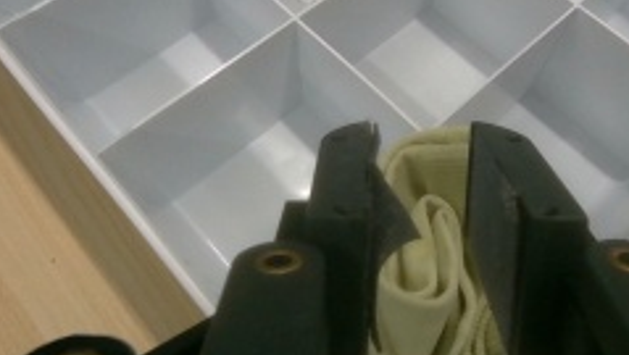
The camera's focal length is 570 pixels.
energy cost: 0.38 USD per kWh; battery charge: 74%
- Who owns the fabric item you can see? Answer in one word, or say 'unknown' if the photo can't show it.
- Unknown
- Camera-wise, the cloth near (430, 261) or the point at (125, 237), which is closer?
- the cloth near (430, 261)
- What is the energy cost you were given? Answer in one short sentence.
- The energy cost is 0.38 USD per kWh.
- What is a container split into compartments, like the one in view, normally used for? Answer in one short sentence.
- It is normally used for sorting and storing small items separately.
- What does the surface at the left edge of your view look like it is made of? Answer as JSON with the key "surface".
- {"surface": "light wood"}
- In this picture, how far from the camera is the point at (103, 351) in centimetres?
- 6.4 cm
